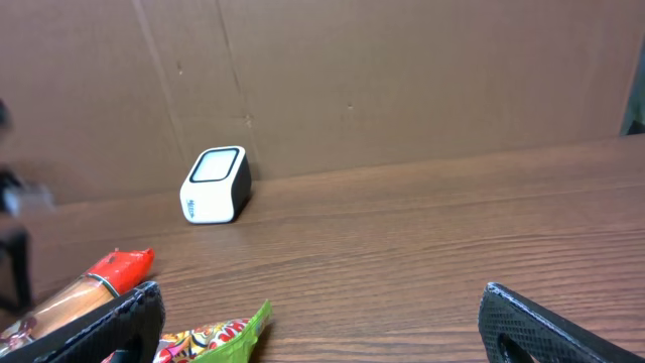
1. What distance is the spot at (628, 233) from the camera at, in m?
I'd estimate 0.357 m.
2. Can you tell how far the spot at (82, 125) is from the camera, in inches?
It's about 25.3 in away.
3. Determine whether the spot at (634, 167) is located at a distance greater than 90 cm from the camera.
No
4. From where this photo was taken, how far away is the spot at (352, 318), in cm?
Roughly 31.4 cm.
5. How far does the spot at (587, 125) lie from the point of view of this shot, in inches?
Close to 22.7 in.
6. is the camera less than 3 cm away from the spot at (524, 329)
No
